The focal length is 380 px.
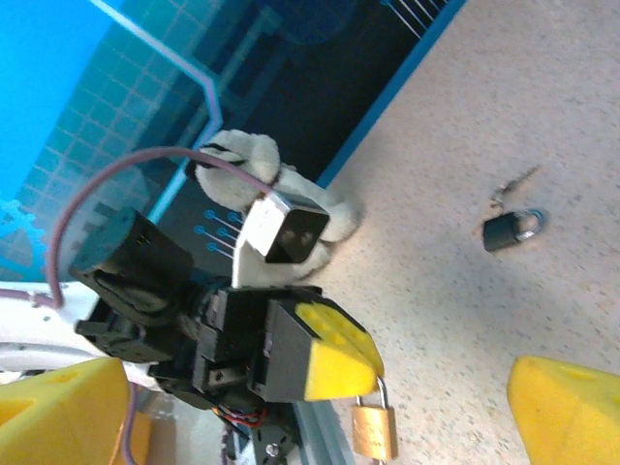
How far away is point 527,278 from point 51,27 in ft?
2.218

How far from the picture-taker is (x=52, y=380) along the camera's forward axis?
0.259 feet

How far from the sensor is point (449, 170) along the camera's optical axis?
438 millimetres

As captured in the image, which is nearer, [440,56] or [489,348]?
[489,348]

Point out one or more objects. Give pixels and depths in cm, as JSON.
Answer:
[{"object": "plush toy", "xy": [247, 155], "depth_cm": 48.9}, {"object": "brass padlock", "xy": [373, 426], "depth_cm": 19.7}, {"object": "black padlock", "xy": [508, 231], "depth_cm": 32.3}]

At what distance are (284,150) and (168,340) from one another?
456 mm

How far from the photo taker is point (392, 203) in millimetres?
493

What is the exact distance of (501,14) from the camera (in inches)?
20.04

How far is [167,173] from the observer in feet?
2.158

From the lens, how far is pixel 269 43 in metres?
0.621

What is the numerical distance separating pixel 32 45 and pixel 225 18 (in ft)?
0.908

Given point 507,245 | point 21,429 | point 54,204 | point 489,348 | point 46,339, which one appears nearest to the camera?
point 21,429

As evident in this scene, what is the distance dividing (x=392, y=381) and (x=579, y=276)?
180mm

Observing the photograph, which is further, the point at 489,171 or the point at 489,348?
the point at 489,171

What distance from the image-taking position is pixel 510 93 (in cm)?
42.1

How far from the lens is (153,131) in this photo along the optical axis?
625 millimetres

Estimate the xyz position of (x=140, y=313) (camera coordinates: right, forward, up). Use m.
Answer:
(-0.125, 0.278, -0.057)

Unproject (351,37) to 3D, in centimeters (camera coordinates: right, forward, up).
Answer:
(6.9, 65.4, 34.6)
